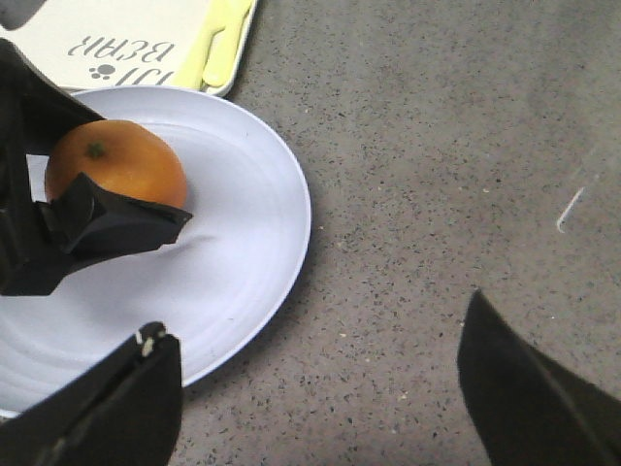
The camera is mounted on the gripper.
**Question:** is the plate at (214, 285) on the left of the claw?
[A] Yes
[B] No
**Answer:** A

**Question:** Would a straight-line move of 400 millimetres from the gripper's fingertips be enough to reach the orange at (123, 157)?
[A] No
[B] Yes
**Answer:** B

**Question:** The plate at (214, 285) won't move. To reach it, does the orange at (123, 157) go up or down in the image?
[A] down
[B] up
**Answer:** A

